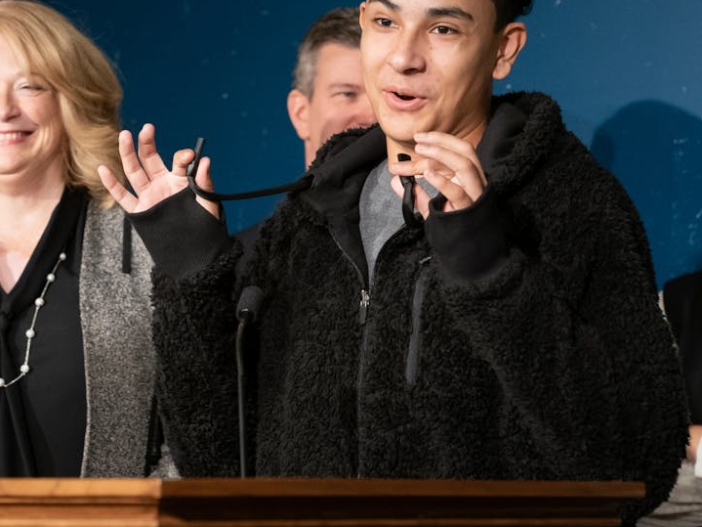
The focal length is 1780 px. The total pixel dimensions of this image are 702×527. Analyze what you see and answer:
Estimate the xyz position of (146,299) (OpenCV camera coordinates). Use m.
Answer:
(-0.30, 0.05, 2.61)

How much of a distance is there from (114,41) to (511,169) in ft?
11.7

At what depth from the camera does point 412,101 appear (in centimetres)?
201

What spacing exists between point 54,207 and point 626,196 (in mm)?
1068

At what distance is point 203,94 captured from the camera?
5.12 m

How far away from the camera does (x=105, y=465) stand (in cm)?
251

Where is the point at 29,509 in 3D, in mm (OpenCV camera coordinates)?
(-241, 185, 1329)

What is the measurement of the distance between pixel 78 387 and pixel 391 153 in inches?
29.7

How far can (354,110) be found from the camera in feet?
11.9

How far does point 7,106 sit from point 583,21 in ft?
6.96

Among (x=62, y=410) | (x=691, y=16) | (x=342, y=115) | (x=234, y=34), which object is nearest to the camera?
(x=62, y=410)

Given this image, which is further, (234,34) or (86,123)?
(234,34)

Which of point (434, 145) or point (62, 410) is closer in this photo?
point (434, 145)

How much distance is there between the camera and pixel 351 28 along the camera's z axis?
3744 mm

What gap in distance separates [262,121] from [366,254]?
2.98 m

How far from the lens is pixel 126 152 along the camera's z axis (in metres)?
2.00

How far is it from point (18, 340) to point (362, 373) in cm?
81

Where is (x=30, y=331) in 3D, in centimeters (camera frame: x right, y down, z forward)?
(-47, 10, 258)

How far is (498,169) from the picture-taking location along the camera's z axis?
193cm

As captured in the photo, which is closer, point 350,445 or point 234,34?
point 350,445

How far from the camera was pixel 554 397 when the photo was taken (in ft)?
5.89

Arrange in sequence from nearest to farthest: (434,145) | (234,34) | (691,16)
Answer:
1. (434,145)
2. (691,16)
3. (234,34)

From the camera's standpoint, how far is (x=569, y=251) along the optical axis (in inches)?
74.5
